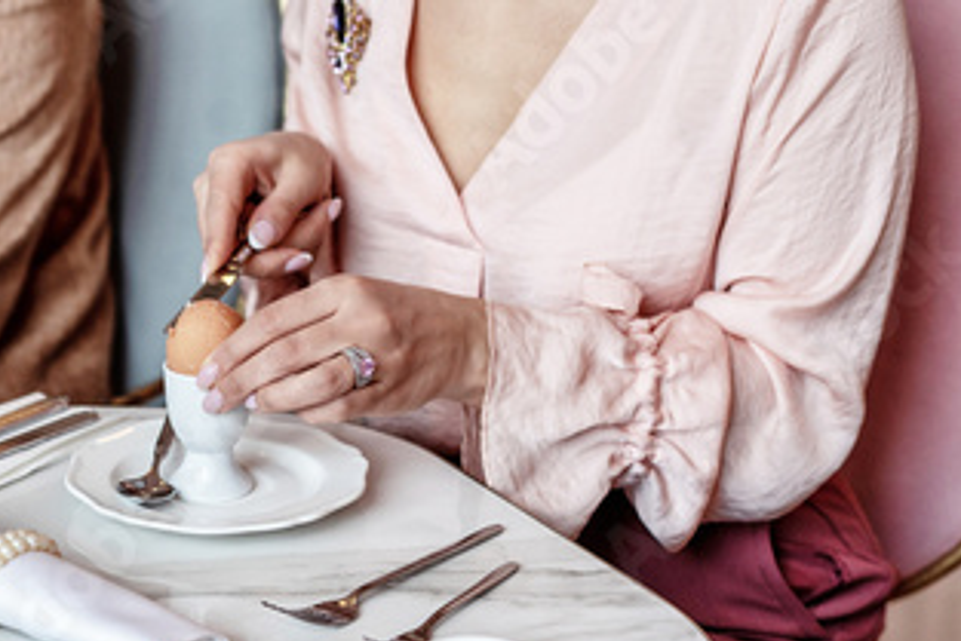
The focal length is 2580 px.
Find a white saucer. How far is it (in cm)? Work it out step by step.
Pixel: (265, 452)
Edges: (66, 483), (366, 476)
Size in the image = sqrt((366 - 66)^2 + (483 - 476)^2) = 300 px
Actual size ≈ 15.0 cm
Distance = focal length * actual size / size in the image = 2580 * 15.0 / 300 = 129.0 cm
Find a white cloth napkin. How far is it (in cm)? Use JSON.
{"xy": [19, 587], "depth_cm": 112.1}
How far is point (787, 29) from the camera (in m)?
1.28
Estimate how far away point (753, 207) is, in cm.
131.2
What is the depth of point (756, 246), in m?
1.31
